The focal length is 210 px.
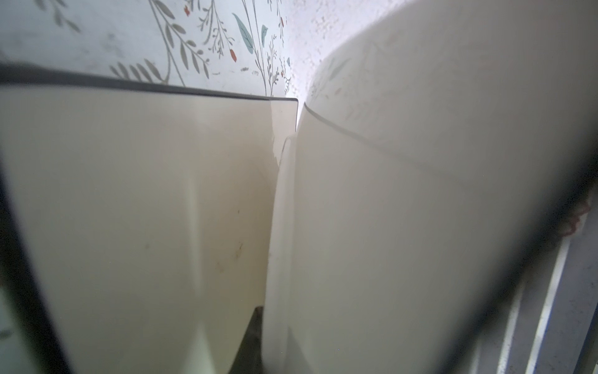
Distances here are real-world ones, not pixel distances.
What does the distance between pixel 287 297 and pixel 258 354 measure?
26mm

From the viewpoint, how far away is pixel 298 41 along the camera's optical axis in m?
0.273

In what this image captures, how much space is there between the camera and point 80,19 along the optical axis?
0.203 ft

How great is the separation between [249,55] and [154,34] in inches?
3.56

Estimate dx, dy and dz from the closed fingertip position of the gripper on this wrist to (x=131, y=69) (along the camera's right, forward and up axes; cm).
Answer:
(-5.6, -1.9, 9.0)

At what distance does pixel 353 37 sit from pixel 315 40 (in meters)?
0.049

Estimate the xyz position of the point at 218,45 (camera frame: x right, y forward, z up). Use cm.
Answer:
(-4.0, 12.7, 7.9)

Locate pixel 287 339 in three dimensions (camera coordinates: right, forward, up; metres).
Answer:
(0.001, 0.069, -0.047)

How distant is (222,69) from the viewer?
0.425 feet

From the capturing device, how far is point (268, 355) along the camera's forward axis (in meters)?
0.061

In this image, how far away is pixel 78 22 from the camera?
6.1cm

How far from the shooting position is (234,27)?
14.3 centimetres

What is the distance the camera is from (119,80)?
7.2 cm

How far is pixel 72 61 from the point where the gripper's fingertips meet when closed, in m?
0.110

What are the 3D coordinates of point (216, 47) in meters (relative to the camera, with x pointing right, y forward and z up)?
(-0.041, 0.125, 0.077)

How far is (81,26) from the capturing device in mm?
62

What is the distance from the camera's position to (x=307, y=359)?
0.222ft

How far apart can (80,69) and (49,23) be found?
1.1 centimetres

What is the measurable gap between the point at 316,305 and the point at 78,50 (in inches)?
4.55

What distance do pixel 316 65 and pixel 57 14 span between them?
0.278 meters
